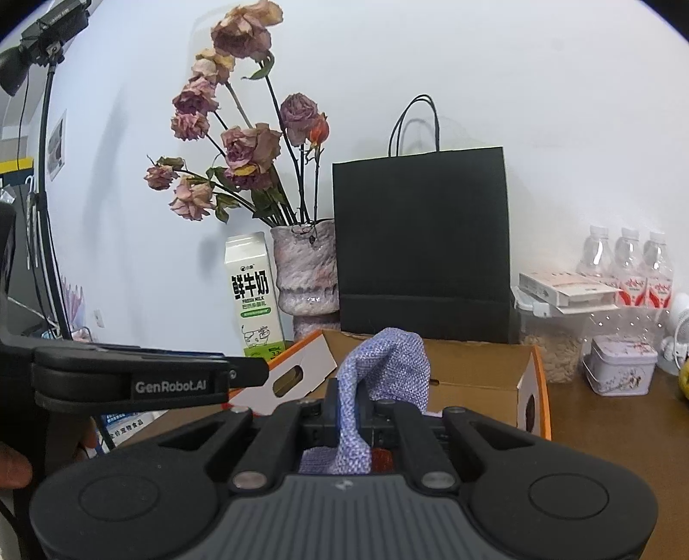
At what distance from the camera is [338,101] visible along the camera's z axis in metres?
0.495

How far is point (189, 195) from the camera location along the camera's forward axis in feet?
1.333

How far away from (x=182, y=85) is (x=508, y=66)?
786mm

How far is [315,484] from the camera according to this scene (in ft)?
0.180

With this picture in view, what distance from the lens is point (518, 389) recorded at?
38.4 centimetres

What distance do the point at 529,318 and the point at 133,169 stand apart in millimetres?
1124

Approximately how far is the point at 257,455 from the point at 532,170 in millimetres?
526

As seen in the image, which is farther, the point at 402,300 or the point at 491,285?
the point at 402,300

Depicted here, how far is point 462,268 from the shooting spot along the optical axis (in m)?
0.397

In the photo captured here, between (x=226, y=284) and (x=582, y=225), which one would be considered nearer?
(x=582, y=225)

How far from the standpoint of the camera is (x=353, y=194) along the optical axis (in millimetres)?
438

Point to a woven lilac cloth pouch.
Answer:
(383, 366)

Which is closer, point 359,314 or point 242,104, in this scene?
point 359,314

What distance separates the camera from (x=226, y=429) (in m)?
0.076

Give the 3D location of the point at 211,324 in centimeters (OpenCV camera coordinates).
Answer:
(-36.1, 3.6, 80.8)

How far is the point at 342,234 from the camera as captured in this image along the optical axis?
0.462 metres

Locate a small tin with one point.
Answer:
(620, 366)

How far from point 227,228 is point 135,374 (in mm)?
665

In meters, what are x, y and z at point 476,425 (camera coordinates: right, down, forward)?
(0.036, 0.032, 0.079)
